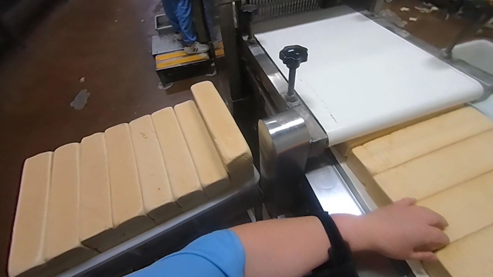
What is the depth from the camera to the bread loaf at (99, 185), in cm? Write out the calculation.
Edges: (84, 137), (101, 251)
Real size parallel to the image plane ≈ 33.9 cm
Size in pixels = √((101 - 84)² + (251 - 137)²) = 115 px
Focal length ≈ 210 px
Distance = focal length · real size / size in pixels = 210 · 33.9 / 115 = 61.9 cm
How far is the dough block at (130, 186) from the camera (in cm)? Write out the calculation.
Edges: (108, 128), (136, 229)
Real size parallel to the image plane ≈ 31.7 cm
Size in pixels = √((136 - 108)² + (229 - 128)²) = 105 px
Distance = focal length · real size / size in pixels = 210 · 31.7 / 105 = 63.4 cm
